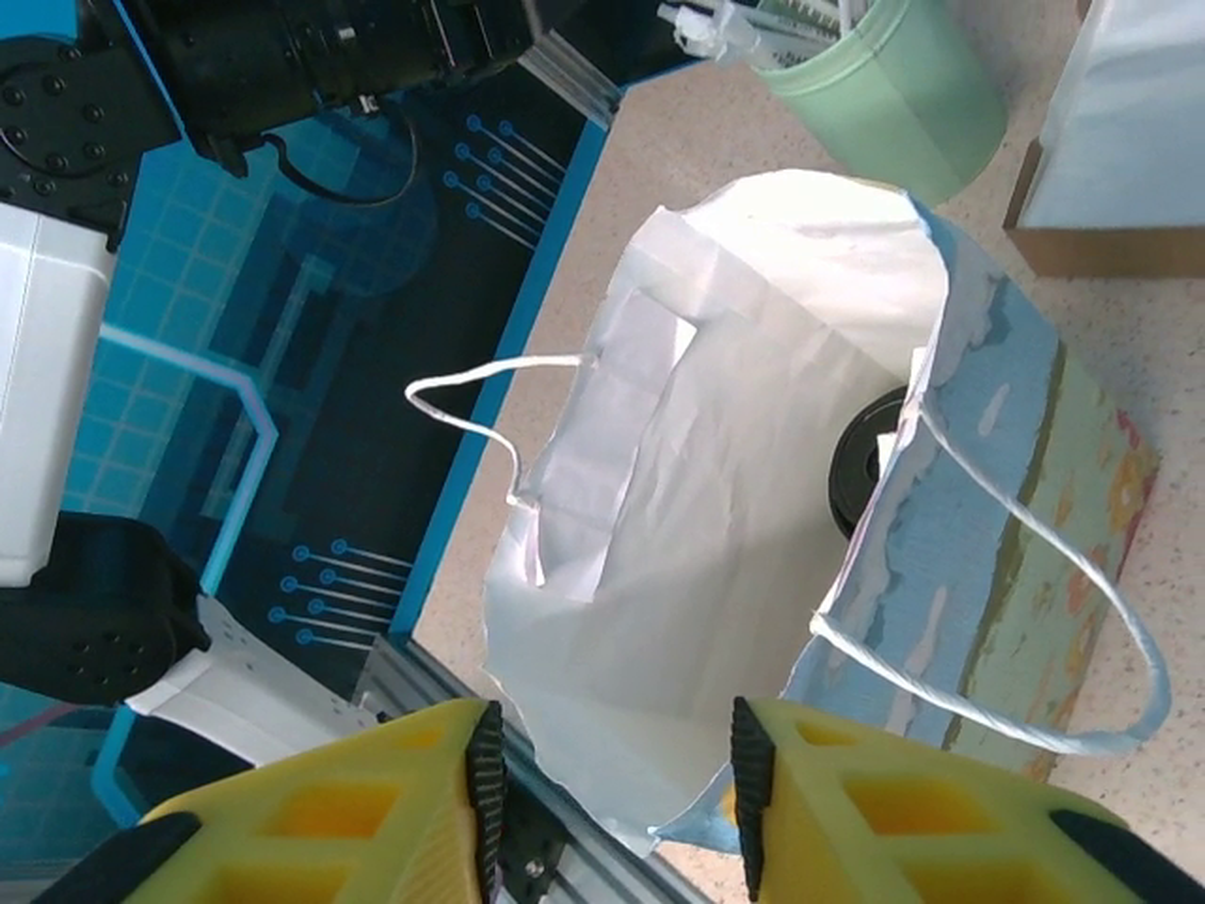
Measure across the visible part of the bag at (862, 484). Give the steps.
Real span ≈ 28.2 cm
Edges: (484, 594), (1116, 412)
Span in the image = sqrt((1116 - 484)^2 + (594 - 412)^2) = 658 px
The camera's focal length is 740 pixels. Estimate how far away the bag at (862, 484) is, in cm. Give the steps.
Depth = focal length * real span / span in the image = 740 * 28.2 / 658 = 31.7 cm
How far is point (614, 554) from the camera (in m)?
0.328
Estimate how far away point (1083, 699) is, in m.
0.362
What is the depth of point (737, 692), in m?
0.377
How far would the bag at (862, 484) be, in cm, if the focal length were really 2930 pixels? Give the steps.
Depth = focal length * real span / span in the image = 2930 * 28.2 / 658 = 125.6 cm
